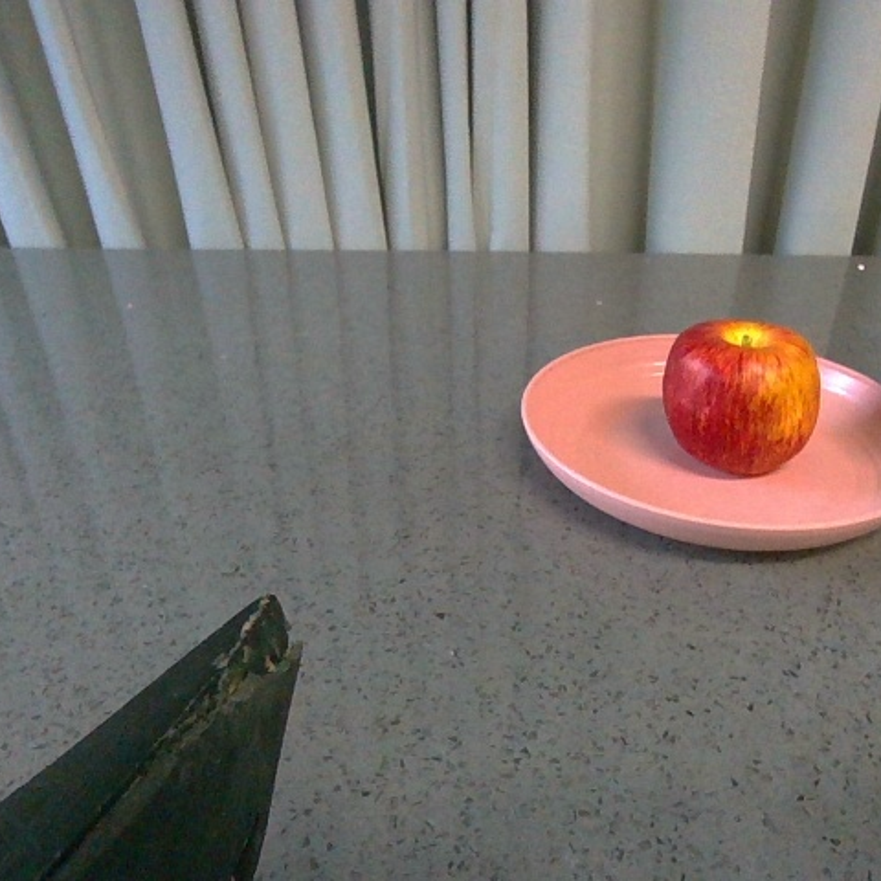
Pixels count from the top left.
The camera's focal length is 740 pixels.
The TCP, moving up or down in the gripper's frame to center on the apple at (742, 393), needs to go 64 mm down.
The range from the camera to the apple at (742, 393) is 310 mm.
